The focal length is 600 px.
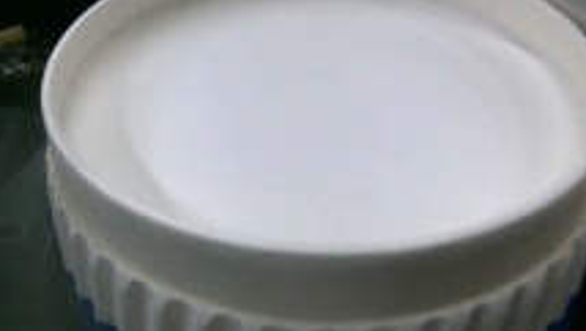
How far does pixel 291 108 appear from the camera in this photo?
64 millimetres

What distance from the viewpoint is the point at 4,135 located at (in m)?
0.135

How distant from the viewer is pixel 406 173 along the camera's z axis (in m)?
0.059

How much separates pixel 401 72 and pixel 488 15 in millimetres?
17

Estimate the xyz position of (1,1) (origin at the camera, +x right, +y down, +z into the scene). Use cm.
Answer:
(-7.3, -4.1, 14.2)

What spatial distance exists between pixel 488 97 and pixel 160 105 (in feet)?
0.119

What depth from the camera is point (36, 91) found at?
5.78 inches

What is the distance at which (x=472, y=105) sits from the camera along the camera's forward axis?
6.6 centimetres

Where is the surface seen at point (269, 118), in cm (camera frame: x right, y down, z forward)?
(-0.3, -0.5, 6.3)

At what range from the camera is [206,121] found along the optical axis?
63mm

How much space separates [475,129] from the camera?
6.3 centimetres

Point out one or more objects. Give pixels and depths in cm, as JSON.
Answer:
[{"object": "cup", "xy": [329, 116], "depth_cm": 6.4}]

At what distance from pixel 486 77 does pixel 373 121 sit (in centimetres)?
1.5

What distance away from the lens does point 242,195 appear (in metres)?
0.057
